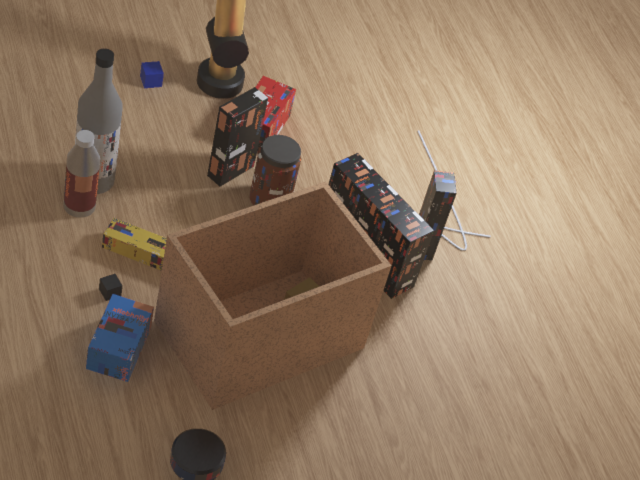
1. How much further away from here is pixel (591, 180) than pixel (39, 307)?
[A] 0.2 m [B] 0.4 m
[B] 0.4 m
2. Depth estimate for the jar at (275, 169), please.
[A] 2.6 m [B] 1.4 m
[A] 2.6 m
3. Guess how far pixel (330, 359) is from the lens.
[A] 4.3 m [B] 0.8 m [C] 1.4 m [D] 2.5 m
[D] 2.5 m
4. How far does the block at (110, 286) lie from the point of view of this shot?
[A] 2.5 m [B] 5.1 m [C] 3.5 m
[A] 2.5 m
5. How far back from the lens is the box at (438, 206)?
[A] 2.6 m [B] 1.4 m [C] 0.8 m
[A] 2.6 m
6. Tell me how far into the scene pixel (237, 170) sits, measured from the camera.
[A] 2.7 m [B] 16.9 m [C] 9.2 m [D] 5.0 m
[A] 2.7 m
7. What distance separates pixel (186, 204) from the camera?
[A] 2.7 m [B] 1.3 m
[A] 2.7 m
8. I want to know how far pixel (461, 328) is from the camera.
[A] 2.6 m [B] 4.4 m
[A] 2.6 m
